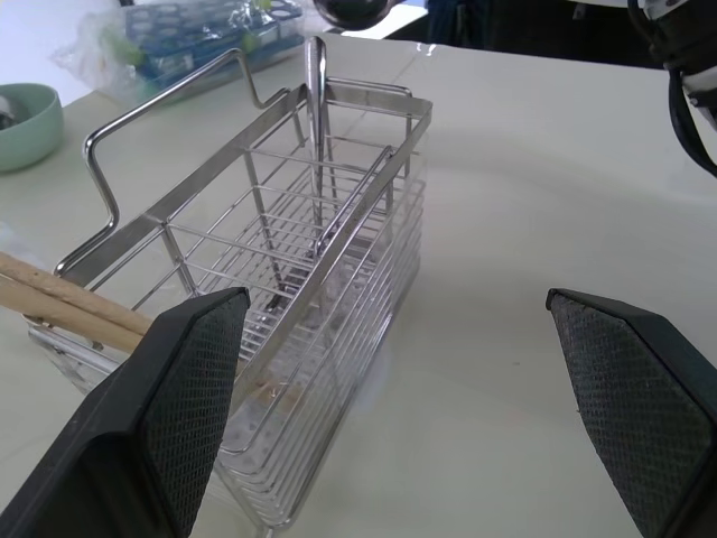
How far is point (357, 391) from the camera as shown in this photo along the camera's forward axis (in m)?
0.272

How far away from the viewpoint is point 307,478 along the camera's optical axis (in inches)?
9.26

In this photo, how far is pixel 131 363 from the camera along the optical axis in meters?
0.067

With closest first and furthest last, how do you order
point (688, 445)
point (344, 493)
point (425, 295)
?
point (688, 445) < point (344, 493) < point (425, 295)

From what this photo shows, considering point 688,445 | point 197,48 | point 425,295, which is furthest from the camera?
point 197,48

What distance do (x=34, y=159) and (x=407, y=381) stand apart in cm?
47.2

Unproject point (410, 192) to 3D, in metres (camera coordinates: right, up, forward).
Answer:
(0.032, 0.047, 0.261)

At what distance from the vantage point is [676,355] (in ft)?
0.218

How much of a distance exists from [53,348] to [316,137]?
0.181m

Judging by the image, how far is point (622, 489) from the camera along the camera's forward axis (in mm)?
76

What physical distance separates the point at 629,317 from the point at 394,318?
0.778ft

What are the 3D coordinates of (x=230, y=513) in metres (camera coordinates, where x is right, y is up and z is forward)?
(-0.063, -0.122, 0.222)

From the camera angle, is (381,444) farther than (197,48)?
No

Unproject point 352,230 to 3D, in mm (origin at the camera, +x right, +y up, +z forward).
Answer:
(-2, 18, 195)

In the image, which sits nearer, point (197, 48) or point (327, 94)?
point (327, 94)

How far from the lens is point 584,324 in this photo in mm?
87

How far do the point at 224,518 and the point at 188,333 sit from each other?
0.625 ft

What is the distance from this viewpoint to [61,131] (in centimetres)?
50.2

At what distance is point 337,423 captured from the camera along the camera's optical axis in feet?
0.846

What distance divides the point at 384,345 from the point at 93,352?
0.587 feet

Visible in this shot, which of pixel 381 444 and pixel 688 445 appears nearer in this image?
pixel 688 445

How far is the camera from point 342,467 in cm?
24.0

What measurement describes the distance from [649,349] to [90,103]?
0.694 meters
